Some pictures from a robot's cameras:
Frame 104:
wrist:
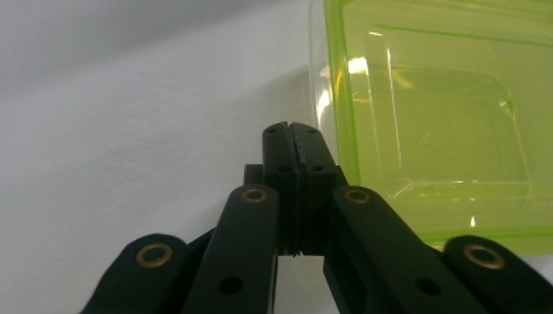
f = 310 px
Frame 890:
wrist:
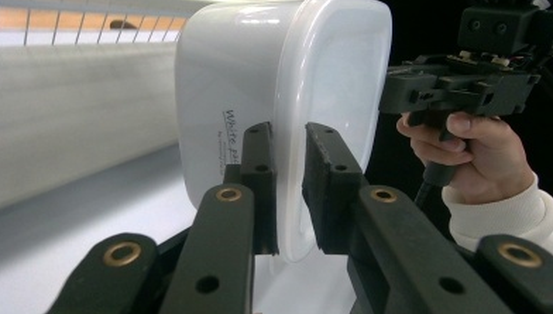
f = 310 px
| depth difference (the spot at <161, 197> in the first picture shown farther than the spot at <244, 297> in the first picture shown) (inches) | 3 |
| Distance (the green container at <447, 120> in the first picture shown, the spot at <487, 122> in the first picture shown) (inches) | 1 |
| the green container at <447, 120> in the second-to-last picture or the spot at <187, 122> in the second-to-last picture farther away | green container at <447, 120> in the second-to-last picture |
